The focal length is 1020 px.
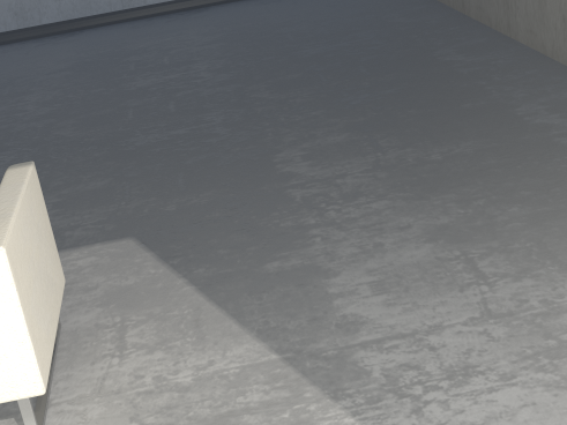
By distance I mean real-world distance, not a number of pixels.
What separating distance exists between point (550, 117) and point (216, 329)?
2.31 m

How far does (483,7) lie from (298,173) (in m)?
2.94

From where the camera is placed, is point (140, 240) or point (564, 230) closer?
point (564, 230)

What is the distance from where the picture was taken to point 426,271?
3471 millimetres

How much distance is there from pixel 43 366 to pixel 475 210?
1852 mm

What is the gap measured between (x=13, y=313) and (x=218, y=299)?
1.00 m

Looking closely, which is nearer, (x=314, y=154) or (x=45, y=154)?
(x=314, y=154)

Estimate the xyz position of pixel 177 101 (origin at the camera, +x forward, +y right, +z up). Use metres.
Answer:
(6.43, -0.66, 0.69)

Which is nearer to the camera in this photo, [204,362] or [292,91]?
[204,362]

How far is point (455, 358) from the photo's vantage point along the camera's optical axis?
289cm

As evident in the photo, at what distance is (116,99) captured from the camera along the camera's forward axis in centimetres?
674

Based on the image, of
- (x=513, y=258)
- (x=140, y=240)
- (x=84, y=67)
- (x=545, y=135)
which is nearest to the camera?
(x=513, y=258)

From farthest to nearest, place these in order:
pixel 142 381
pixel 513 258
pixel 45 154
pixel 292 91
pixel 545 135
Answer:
pixel 292 91, pixel 45 154, pixel 545 135, pixel 513 258, pixel 142 381

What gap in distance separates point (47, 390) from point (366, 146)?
2.33m

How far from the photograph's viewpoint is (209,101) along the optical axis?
6284 millimetres

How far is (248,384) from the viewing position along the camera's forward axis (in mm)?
2934

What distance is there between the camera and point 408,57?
653cm

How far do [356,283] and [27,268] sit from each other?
3.79ft

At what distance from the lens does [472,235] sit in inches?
146

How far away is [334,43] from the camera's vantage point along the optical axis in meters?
7.31

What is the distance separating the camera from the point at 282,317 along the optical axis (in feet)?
10.9

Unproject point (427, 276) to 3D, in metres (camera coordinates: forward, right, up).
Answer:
(3.43, 0.48, -0.22)

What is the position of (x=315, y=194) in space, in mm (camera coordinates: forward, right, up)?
(4384, 137, 75)
